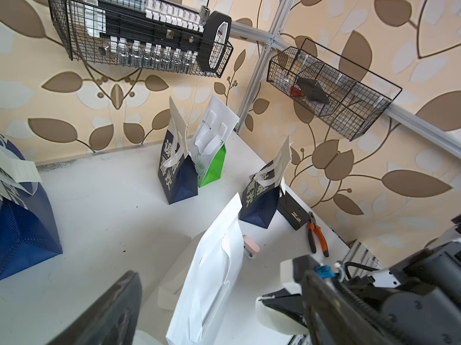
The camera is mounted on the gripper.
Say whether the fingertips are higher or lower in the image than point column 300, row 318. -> higher
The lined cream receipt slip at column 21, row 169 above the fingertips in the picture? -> yes
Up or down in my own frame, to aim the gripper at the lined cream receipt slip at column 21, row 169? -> down
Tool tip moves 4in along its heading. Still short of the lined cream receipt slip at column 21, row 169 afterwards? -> yes
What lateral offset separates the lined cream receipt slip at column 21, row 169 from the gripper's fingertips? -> left: 36.2cm
